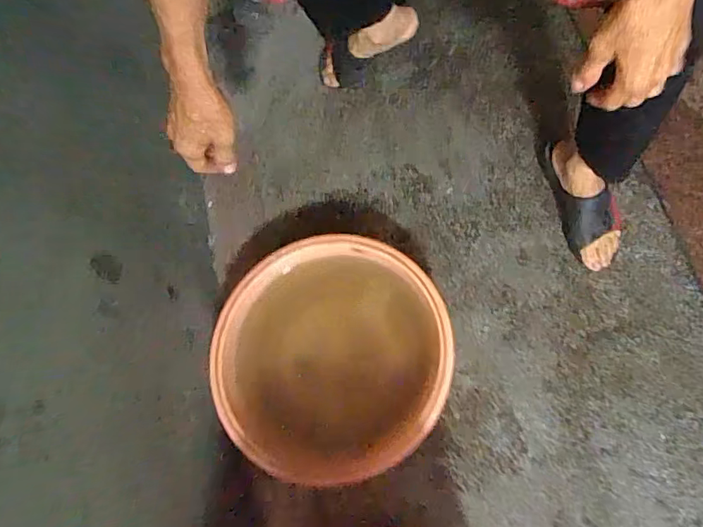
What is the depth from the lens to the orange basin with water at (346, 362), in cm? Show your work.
Edge pixels: (329, 234), (329, 488)
Real size across the view ≈ 40.1 cm
Apparent size = 488 - 234 = 254 px
Focal length ≈ 490 px
Distance from the camera = focal length * real size / apparent size = 490 * 40.1 / 254 = 77.4 cm
